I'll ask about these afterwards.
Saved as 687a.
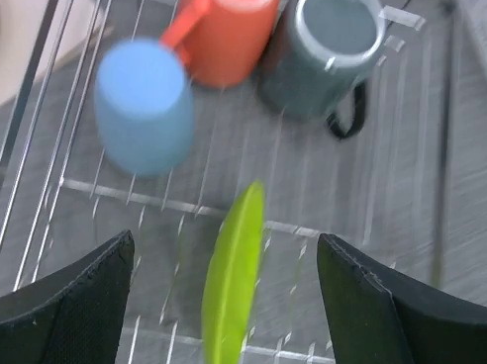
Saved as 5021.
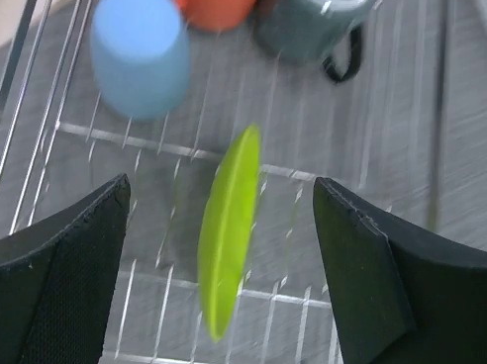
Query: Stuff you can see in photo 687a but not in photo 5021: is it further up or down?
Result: up
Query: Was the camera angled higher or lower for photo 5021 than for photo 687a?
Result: lower
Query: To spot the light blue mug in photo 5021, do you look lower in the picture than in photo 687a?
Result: no
